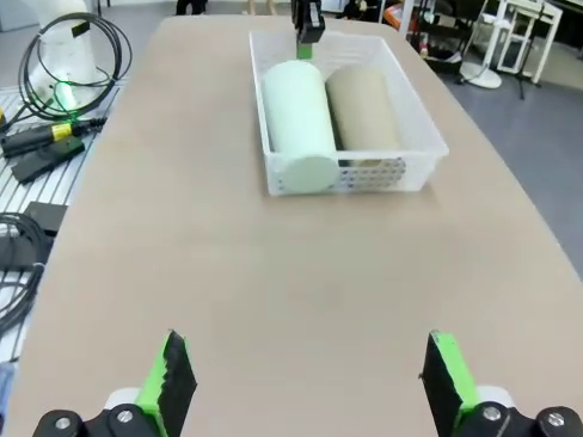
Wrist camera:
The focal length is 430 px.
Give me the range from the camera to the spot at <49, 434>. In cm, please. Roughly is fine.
The distance between the lens and the spot at <49, 434> is 8 centimeters.
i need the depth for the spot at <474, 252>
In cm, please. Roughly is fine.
The spot at <474, 252> is at a depth of 46 centimeters.
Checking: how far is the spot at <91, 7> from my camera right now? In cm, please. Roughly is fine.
Seen from the camera, the spot at <91, 7> lies at a depth of 354 centimeters.
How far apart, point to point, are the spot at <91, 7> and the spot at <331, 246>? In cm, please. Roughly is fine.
Measured point to point, the spot at <91, 7> and the spot at <331, 246> are 422 centimeters apart.
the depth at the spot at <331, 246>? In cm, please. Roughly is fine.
Seen from the camera, the spot at <331, 246> lies at a depth of 45 centimeters.
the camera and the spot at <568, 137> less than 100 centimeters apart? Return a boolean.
false
